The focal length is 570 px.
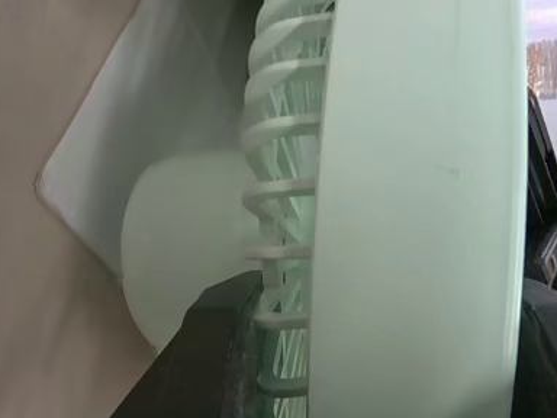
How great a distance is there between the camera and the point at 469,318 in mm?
62

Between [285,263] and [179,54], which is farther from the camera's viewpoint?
[179,54]

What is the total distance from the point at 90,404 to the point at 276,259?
0.12 meters

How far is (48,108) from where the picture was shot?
0.16 m

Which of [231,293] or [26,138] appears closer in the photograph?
[231,293]

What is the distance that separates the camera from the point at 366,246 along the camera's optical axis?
0.07 meters

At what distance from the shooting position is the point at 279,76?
0.08 meters

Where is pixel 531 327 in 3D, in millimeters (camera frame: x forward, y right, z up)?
(66, 31, -14)

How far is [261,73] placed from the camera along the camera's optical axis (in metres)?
0.09

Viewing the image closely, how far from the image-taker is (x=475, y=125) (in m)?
0.07

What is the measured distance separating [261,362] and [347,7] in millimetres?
48

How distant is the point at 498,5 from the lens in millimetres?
71

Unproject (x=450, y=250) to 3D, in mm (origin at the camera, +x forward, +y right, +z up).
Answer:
(63, 19, -5)

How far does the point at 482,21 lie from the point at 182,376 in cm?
5.6

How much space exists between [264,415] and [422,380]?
25 mm

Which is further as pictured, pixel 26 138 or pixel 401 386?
pixel 26 138

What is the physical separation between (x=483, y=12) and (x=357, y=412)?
0.168 feet

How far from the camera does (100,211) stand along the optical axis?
178 millimetres

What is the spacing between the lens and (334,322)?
0.07 metres

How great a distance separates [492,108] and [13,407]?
0.462 feet

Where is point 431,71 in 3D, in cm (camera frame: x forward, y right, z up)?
(6.9, 1.9, 1.7)
